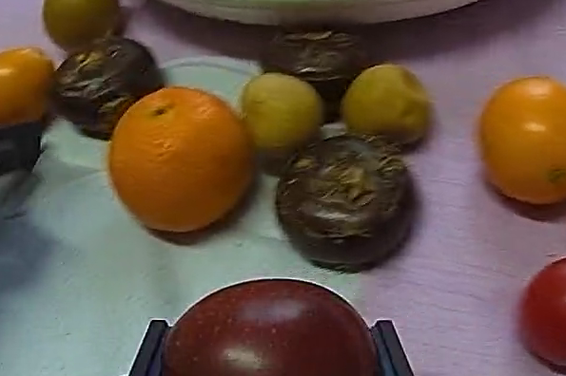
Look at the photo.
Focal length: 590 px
* **the orange @ [183, 153] width:** 4.4 centimeters
* **the orange @ [183, 153] depth (from camera):** 16.5 centimeters
